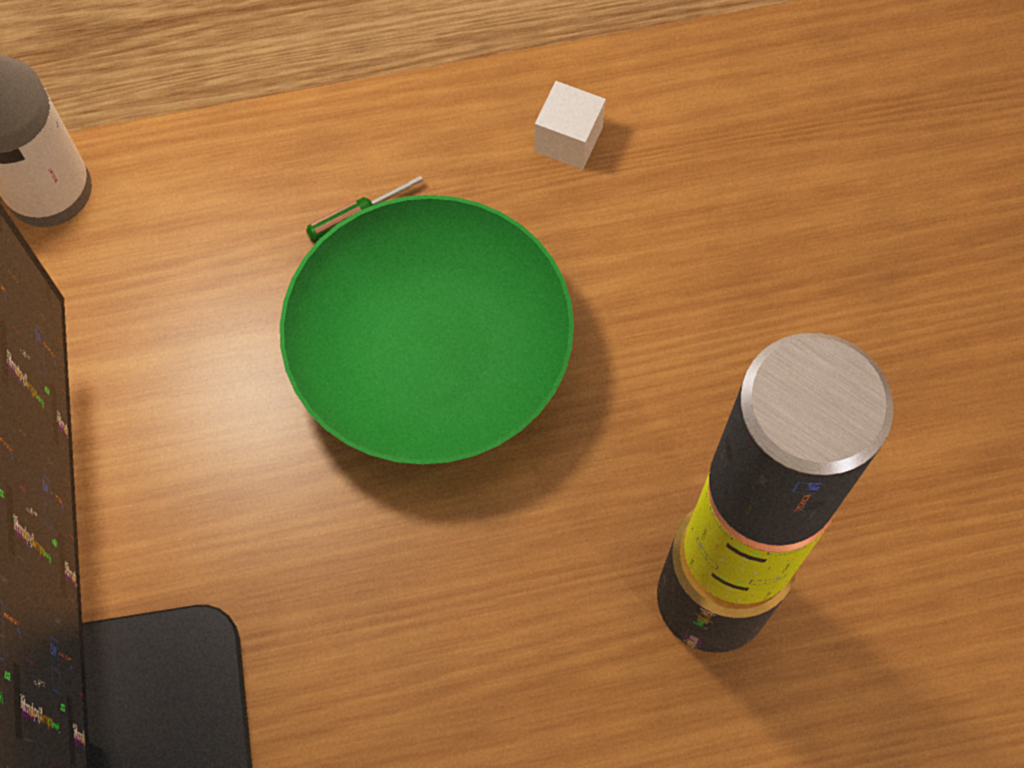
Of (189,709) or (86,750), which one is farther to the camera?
(189,709)

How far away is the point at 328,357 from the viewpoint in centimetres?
101.0

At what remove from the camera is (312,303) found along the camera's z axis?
3.317 feet

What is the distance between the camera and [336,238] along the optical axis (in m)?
1.01

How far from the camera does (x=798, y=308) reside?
1040 mm

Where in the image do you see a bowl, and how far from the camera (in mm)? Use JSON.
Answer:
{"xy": [426, 329], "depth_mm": 1030}

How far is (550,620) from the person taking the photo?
0.96 m

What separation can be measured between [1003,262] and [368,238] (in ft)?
1.49

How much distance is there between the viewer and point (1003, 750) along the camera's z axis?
92.6 centimetres

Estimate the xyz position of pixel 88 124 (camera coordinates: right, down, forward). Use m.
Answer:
(-0.609, -0.373, 2.114)

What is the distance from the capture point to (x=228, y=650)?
3.085 feet

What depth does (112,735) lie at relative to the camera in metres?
0.92

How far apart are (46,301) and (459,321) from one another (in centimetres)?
28.0

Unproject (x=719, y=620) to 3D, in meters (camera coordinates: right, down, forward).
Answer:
(0.122, 0.139, 0.863)

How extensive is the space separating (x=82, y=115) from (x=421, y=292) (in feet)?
4.12

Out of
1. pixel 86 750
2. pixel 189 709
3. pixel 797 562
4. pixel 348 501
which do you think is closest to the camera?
pixel 797 562

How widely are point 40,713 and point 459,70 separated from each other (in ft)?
1.89

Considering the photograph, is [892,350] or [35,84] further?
[892,350]

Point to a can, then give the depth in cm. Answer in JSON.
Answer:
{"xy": [799, 437], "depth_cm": 62.8}
